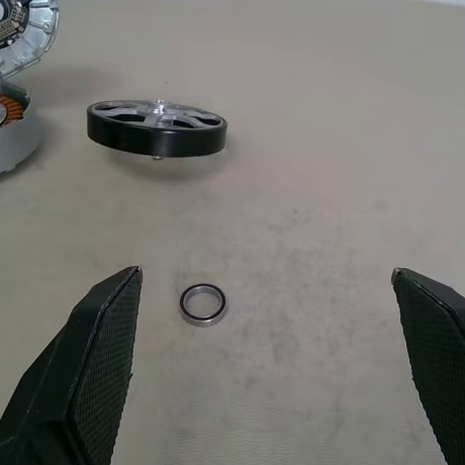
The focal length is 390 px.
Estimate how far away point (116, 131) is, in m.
0.20
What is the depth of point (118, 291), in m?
0.09
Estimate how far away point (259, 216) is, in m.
0.20
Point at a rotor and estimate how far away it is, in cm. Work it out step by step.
Position in the image: (157, 127)
Opposite edges: (87, 129), (225, 129)
Size in the image = 225 - 87 = 138 px
True size: about 7.5 cm
Distance = focal length * true size / size in the image = 390 * 7.5 / 138 = 21.2 cm
